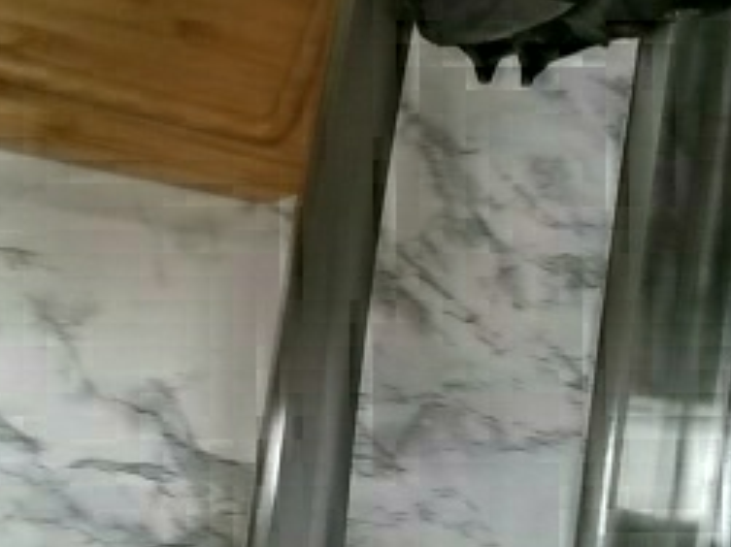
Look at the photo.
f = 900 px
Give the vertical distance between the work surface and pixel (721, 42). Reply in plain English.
It's 3.8 cm up.
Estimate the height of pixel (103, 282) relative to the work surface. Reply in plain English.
Its height is 0.0 cm.
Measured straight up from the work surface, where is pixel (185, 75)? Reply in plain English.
It's 2.0 cm up.
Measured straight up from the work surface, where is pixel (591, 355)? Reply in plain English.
It's 0.0 cm up.
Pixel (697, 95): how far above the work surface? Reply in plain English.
It's 3.2 cm up.
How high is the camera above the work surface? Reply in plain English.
The camera is at 28.1 cm.
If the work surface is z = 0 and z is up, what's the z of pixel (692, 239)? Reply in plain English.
Its height is 3.6 cm.
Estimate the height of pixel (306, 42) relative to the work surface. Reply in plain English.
It's 1.9 cm up.
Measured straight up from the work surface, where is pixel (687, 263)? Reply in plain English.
It's 3.5 cm up.
